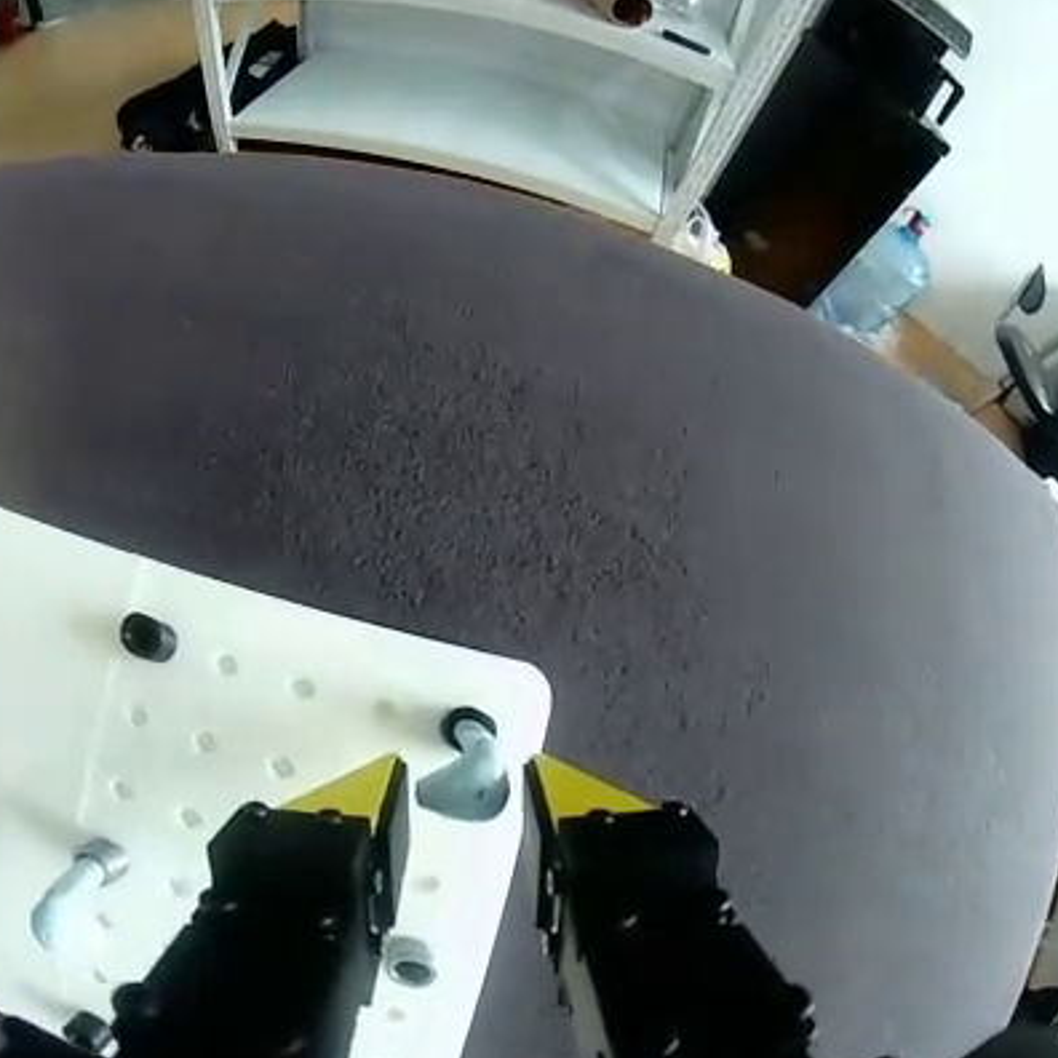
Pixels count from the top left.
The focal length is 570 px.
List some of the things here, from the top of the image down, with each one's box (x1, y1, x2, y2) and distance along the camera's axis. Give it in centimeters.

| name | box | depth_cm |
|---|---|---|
| white metal shelf | [232, 51, 665, 230] | 107.7 |
| blue water jug | [812, 208, 930, 339] | 102.0 |
| black plastic ring | [118, 612, 179, 663] | 11.7 |
| grey plastic peg | [417, 708, 510, 823] | 10.1 |

